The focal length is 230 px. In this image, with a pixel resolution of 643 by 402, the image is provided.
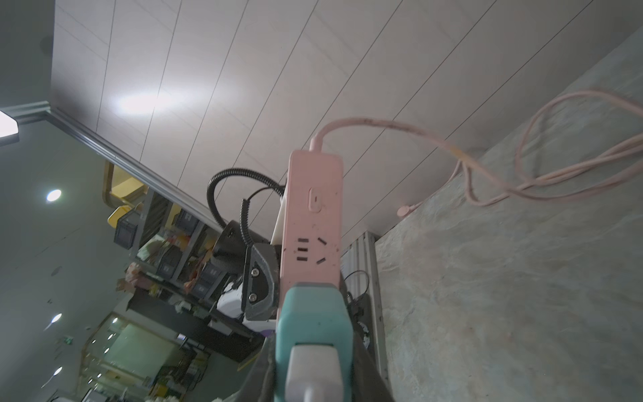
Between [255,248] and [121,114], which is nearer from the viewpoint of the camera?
[255,248]

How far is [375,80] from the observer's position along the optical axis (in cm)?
49.2

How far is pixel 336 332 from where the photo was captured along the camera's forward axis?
0.080 m

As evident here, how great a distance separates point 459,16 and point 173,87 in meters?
0.647

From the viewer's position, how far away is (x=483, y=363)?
271 mm

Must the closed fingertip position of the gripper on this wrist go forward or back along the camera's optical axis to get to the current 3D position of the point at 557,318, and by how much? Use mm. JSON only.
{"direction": "forward", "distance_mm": 142}

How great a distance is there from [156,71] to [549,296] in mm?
835

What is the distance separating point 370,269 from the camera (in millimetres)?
566

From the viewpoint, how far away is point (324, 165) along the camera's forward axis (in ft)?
0.541

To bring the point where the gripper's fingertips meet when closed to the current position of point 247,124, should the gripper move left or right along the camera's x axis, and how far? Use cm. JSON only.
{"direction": "left", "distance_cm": 16.9}

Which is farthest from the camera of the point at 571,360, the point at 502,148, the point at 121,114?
the point at 121,114

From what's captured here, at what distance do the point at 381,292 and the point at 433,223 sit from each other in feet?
0.578

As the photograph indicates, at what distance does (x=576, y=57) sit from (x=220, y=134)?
773 millimetres

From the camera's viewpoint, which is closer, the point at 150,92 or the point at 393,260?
the point at 393,260

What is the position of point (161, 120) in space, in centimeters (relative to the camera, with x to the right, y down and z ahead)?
(-41.8, -24.0, 62.7)

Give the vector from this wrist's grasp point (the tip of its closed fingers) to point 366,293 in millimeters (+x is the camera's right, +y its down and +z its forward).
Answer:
(126, 122, 423)

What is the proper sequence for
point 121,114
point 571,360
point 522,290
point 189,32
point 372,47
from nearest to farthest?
point 571,360 → point 522,290 → point 372,47 → point 189,32 → point 121,114

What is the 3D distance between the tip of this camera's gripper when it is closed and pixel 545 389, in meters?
0.280

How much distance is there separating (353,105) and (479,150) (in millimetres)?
308

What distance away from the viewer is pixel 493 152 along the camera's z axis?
1.423 ft

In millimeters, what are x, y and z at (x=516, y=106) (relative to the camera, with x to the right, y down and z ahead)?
(428, -208, 470)

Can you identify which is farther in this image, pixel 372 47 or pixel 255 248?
pixel 372 47

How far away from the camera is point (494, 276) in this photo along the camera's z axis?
1.028 ft

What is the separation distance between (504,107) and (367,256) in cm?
43.5

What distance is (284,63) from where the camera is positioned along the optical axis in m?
0.505

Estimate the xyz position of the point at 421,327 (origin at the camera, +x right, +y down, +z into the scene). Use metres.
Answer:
(0.180, 0.174, 0.366)

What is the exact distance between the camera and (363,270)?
23.43 inches
